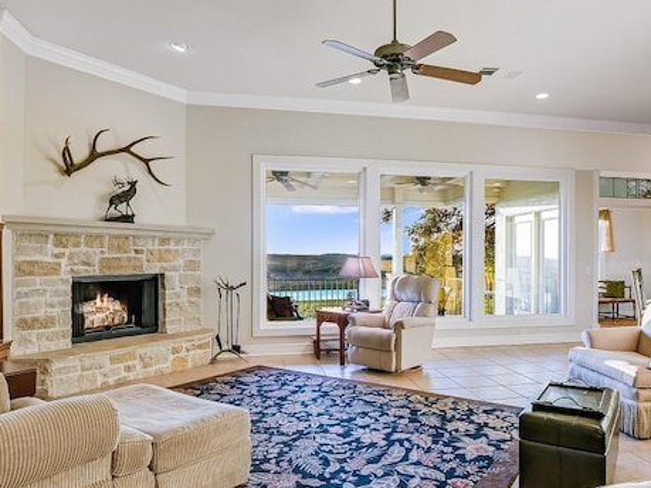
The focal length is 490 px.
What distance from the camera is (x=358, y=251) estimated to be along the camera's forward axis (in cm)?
654

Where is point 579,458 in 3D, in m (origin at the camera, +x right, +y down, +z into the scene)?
(1.19, 1.01, 2.23)

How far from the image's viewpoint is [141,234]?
5.40m

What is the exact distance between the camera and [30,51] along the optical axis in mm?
4734

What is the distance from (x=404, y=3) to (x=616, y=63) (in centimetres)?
256

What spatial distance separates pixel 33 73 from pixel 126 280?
7.04ft

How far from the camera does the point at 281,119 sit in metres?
6.24

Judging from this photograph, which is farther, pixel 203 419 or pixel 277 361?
pixel 277 361

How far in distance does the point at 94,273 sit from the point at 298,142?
9.07 ft

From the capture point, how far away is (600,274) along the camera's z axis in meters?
9.81

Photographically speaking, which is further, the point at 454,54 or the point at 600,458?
the point at 454,54

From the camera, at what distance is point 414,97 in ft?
19.8

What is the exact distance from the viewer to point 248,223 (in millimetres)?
6133

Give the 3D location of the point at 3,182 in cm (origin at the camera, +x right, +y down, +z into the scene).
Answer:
(-270, -52, 438)

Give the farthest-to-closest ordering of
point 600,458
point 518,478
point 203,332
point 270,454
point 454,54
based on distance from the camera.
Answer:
point 203,332, point 454,54, point 270,454, point 518,478, point 600,458

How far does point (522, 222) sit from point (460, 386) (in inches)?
132

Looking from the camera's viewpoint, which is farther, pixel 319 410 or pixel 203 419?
pixel 319 410

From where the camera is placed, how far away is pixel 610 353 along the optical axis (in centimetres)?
368

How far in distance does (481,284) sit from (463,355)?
1130mm

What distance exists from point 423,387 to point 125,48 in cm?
427

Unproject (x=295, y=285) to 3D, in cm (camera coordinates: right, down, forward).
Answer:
(-38, 55, 651)

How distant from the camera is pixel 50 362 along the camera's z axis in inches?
175

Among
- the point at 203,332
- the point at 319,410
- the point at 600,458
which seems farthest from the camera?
the point at 203,332
